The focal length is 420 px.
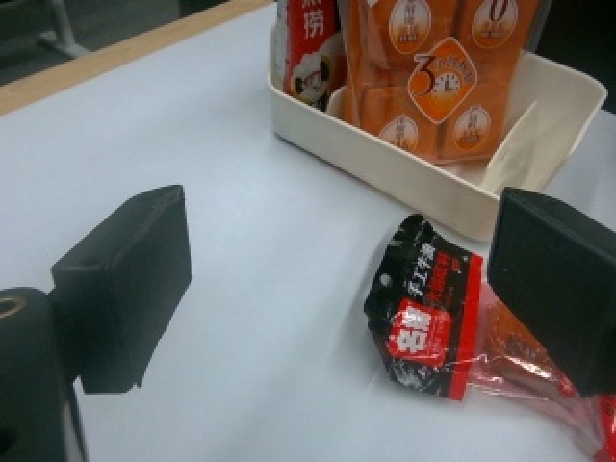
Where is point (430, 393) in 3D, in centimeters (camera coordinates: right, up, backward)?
(6.6, -8.8, -22.4)

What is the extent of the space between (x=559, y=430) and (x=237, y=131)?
1.036 ft

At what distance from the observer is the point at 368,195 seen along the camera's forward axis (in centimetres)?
33.3

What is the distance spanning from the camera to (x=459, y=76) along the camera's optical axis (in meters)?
0.306

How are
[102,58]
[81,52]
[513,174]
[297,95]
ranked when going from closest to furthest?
[297,95] < [513,174] < [102,58] < [81,52]

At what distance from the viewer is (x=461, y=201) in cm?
28.4

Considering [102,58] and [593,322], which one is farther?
[102,58]

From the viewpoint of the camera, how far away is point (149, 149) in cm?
34.3

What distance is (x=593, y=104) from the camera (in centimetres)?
30.4

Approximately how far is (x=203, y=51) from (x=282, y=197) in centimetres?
24.6

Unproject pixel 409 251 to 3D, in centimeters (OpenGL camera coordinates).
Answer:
(6.8, -1.3, -27.8)

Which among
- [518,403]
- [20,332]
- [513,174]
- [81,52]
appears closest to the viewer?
[20,332]

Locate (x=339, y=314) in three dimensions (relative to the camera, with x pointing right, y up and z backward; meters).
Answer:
(0.020, -0.052, -0.259)

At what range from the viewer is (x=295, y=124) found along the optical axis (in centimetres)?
33.7

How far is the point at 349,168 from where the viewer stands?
1.094ft

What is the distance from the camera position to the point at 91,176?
0.315 metres

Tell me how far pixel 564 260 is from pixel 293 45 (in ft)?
0.879

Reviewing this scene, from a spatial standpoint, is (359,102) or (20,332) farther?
(359,102)

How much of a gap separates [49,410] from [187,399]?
0.601 feet

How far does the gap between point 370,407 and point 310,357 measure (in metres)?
0.042

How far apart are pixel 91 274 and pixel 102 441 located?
0.568ft

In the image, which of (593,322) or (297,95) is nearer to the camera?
(593,322)

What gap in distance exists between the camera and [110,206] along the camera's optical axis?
29.6 cm
